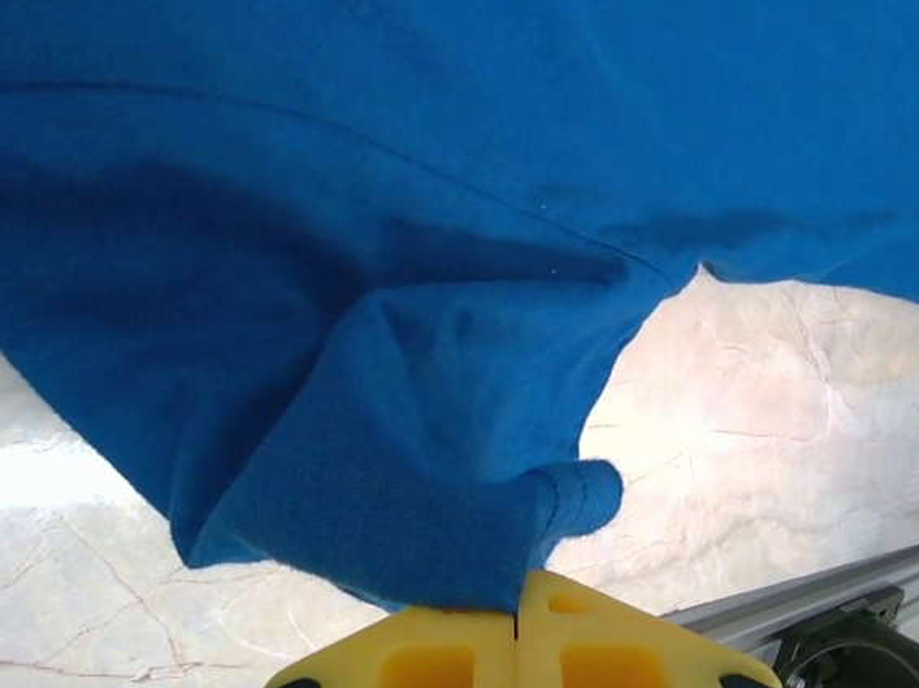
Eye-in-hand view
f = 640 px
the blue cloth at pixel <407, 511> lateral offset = left 15 mm
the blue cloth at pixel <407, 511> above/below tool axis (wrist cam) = up 17 mm
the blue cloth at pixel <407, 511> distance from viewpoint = 87 mm
